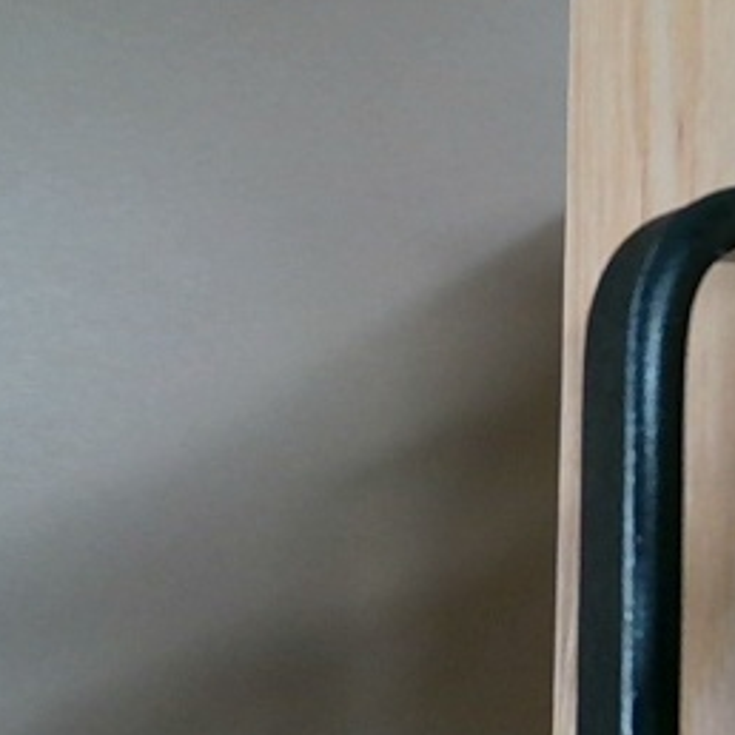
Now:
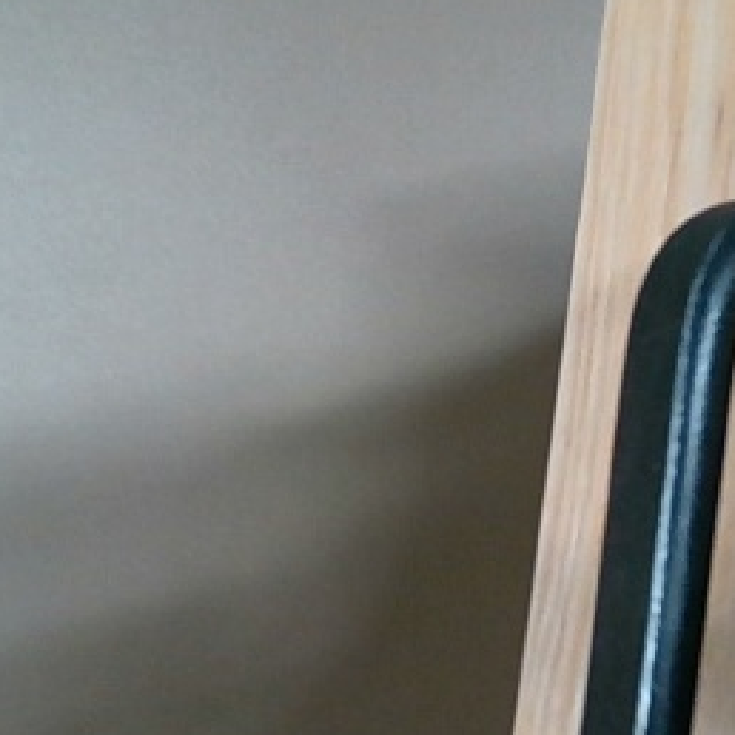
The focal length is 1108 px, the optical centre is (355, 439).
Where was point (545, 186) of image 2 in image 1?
[325, 205]
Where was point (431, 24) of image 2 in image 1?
[177, 53]
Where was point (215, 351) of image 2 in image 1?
out of view
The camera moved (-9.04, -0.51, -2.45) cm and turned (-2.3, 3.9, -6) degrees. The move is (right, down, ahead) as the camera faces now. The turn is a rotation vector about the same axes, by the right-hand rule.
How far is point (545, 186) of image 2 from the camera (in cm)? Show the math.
Match in image 1: (325, 205)
Lens distortion: small
With the camera's turn undone = (325, 205) rotated by (2.3, -3.9, 6) degrees = (276, 151)
Parallax in x = 276 - 545 = -269 px
Pixels from centre = 276 - 355 = -79 px
Depth = (focal length × move right - pixels from centre × move ahead) / parallax = (1108 × (-9.04) - (-79) × (-2.45)) / (-269) = (-10016.32 - 193.55) / (-269) = -10209.87 / (-269) = 38.0 cm
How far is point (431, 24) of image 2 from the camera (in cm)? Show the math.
Match in image 1: (177, 53)
Lens distortion: small
With the camera's turn undone = (177, 53) rotated by (2.3, -3.9, 6) degrees = (141, -24)
Parallax in x = 141 - 431 = -290 px
Pixels from centre = 141 - 355 = -214 px
Depth = (focal length × move right - pixels from centre × move ahead) / parallax = (1108 × (-9.04) - (-214) × (-2.45)) / (-290) = (-10016.32 - 524.3) / (-290) = -10540.62 / (-290) = 36.3 cm
